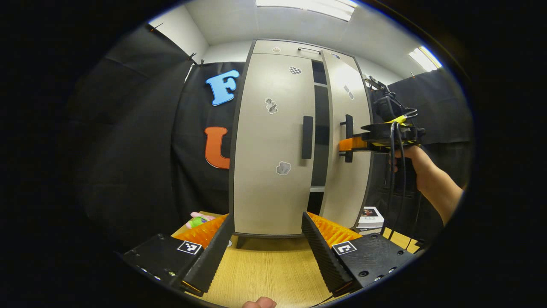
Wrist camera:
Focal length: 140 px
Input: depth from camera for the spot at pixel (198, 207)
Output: 760mm
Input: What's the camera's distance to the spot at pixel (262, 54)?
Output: 388mm
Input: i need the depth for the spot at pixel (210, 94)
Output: 765mm
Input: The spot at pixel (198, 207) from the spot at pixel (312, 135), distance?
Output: 856mm
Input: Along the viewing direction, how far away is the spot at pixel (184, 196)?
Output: 727mm
